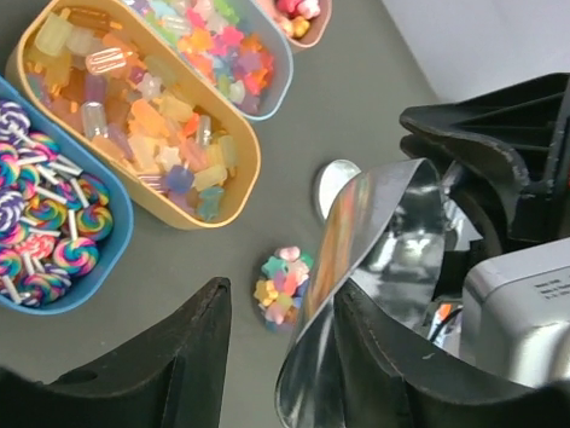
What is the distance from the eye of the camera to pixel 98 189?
1.038ft

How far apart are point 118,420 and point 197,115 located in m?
0.356

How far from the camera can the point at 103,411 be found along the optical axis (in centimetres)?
4.6

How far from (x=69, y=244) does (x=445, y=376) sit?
28.0cm

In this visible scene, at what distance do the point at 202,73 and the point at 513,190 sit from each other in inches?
11.72

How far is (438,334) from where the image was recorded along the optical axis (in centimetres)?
58.2

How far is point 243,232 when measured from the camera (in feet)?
1.426

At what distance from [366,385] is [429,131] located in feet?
0.549

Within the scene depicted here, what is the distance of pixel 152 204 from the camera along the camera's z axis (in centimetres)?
34.6

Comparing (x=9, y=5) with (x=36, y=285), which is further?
(x=9, y=5)

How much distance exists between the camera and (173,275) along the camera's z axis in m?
0.379

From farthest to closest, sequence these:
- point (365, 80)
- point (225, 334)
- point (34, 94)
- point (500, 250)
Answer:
point (365, 80)
point (34, 94)
point (500, 250)
point (225, 334)

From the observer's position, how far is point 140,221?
364mm

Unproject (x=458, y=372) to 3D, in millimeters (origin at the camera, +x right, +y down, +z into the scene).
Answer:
(28, 26, 75)

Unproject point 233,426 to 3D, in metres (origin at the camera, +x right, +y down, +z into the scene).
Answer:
(-0.045, 0.185, 0.403)

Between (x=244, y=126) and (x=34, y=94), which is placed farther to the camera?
(x=244, y=126)

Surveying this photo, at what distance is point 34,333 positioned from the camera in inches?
11.90
